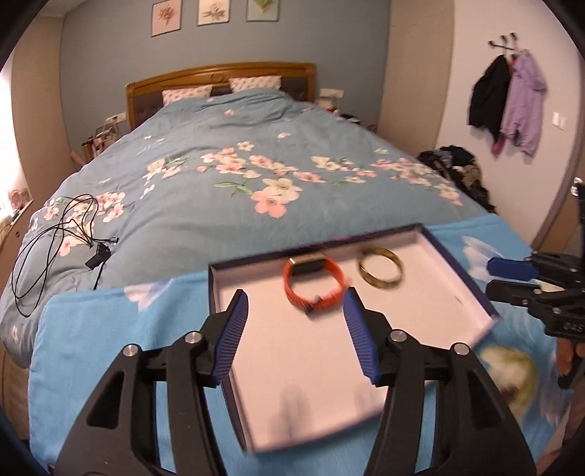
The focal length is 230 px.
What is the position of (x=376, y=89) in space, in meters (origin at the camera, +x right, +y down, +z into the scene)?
(0.902, -1.639, 2.009)

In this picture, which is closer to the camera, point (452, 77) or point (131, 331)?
point (131, 331)

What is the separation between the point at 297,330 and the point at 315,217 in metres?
0.286

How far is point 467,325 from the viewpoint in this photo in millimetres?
198

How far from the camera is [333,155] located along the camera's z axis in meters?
0.836

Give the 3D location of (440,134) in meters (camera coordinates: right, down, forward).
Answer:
(1.264, -0.880, 1.517)

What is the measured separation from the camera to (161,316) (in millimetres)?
192

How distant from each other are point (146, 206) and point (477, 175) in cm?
186.6

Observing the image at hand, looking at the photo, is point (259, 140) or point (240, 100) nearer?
point (259, 140)

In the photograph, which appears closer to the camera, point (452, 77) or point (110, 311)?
point (110, 311)

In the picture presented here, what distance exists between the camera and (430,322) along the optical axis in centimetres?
20.7

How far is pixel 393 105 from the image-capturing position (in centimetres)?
195.9

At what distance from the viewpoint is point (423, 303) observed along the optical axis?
0.227 m

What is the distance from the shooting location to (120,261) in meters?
0.328

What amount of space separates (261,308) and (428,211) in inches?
20.93

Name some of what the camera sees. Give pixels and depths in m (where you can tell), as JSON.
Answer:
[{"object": "tortoiseshell bangle", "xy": [380, 273]}, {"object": "orange smart band", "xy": [314, 283]}, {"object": "black cable", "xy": [55, 248]}, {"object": "flowered blue duvet", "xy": [255, 176], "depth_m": 0.534}, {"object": "white floor", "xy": [329, 352], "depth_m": 0.186}]

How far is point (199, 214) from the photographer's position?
16.09 inches

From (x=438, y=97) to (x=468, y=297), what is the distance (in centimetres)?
200.7
